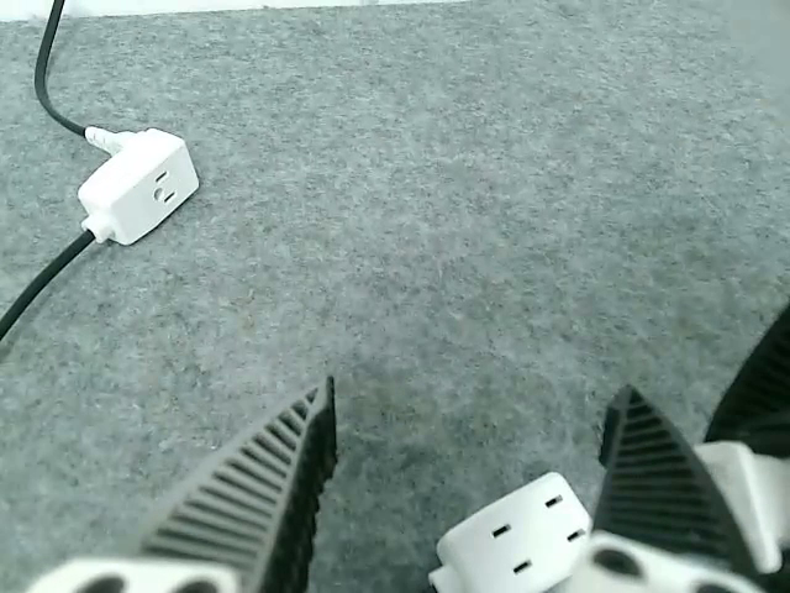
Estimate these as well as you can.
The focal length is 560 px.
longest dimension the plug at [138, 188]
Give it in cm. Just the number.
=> 5.8
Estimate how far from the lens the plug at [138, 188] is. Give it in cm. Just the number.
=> 24.5
